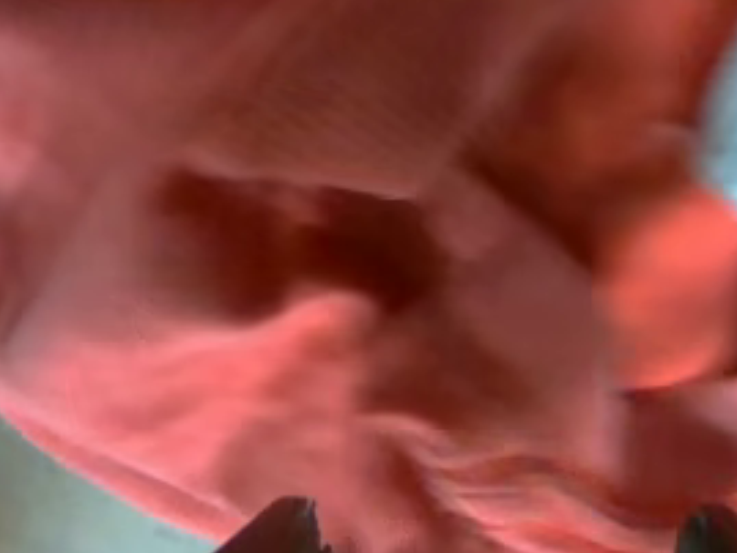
### Estimate the true distance between the spot at pixel (x=113, y=439) and the spot at pixel (x=404, y=75). I need it in cm.
7.5 cm.

### From this vantage point, how far off is the spot at pixel (x=23, y=108)? I need it in cm.
13.0 cm.

### Measure how much further back the spot at pixel (x=113, y=439) is relative to the spot at pixel (x=683, y=124). I need it in cm.
2.8 cm.

### depth of the spot at pixel (x=78, y=332)
I need it in cm.
13.5 cm.

### Is the spot at pixel (x=127, y=280) at less than 5.9 cm from the camera?
No.

### What is the true 3D distance from the spot at pixel (x=23, y=108) to the spot at pixel (x=78, y=332)? I need it in cm.
3.2 cm.

